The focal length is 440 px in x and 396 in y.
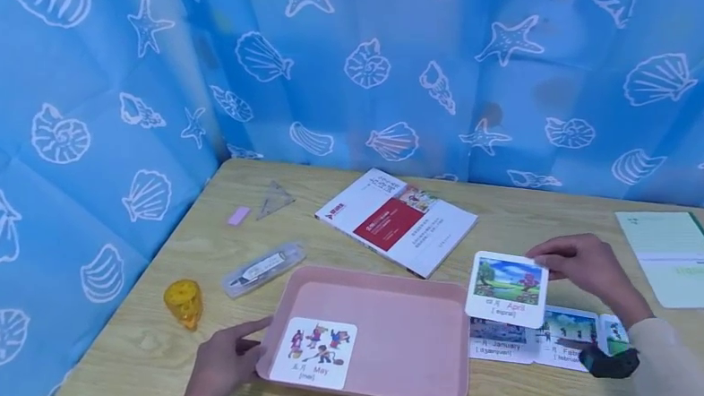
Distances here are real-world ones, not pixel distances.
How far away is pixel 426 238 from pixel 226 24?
485mm

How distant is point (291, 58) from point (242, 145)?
0.935ft

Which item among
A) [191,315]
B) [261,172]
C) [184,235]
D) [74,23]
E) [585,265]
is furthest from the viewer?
[261,172]

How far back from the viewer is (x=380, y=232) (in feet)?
2.50

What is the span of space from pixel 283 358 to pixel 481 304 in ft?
0.92

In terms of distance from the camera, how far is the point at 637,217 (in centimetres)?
76.1

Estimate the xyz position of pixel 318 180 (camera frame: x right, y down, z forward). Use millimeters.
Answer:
(-65, -40, 887)

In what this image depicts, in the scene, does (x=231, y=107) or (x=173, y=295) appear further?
(x=231, y=107)

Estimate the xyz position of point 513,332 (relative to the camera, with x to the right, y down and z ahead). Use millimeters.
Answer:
(231, 214, 626)

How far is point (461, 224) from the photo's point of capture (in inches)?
29.81

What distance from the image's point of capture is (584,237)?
542 mm

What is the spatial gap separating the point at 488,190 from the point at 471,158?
77mm

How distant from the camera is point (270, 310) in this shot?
2.237 feet

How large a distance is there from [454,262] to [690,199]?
48.9 centimetres

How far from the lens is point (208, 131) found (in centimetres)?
90.4

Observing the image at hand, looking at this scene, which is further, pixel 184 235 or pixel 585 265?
pixel 184 235

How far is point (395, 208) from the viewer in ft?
2.61

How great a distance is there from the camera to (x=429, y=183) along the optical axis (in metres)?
0.84

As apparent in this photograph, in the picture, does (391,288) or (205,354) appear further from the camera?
(391,288)

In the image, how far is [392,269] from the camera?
0.71 m

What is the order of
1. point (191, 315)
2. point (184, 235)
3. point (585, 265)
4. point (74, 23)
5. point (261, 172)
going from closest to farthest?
point (585, 265)
point (74, 23)
point (191, 315)
point (184, 235)
point (261, 172)

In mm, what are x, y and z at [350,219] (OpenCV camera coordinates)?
(-1, 41, 786)

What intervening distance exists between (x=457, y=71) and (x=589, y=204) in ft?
1.27
